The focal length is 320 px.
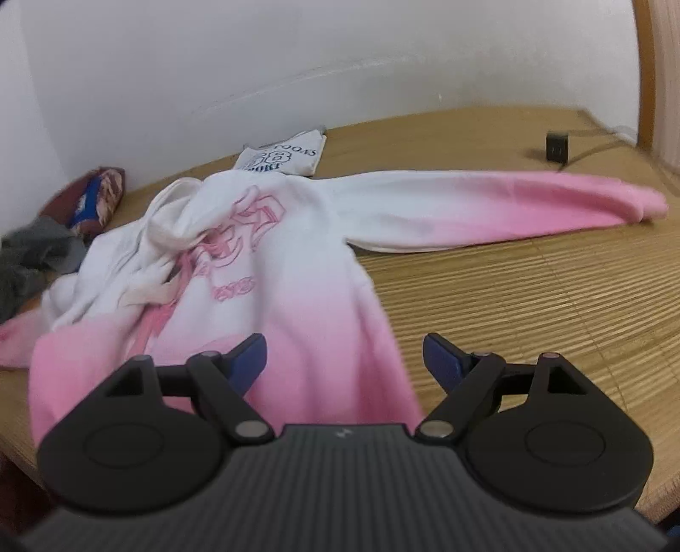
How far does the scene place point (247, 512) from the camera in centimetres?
3.9

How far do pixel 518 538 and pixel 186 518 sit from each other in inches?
2.04

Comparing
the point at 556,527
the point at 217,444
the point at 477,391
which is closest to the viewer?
the point at 556,527

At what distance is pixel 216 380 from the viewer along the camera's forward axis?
8.2cm

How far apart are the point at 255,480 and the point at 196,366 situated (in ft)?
0.177

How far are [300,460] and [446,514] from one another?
0.028 metres

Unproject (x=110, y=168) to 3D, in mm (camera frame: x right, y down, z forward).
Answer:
(-677, -360, 666)

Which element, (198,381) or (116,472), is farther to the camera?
(198,381)

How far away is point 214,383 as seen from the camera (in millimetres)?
80

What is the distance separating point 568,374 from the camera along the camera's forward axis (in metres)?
0.077

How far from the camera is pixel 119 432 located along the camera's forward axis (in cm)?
5.1

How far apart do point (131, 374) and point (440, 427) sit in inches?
3.53

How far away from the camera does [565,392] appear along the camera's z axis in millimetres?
76

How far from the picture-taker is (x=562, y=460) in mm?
45

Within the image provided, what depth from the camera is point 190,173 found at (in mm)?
711

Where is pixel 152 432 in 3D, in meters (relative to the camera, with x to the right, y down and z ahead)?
(-0.042, 0.030, 0.054)

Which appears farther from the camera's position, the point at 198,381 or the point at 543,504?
the point at 198,381

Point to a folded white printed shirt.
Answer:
(283, 157)

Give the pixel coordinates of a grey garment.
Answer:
(29,254)
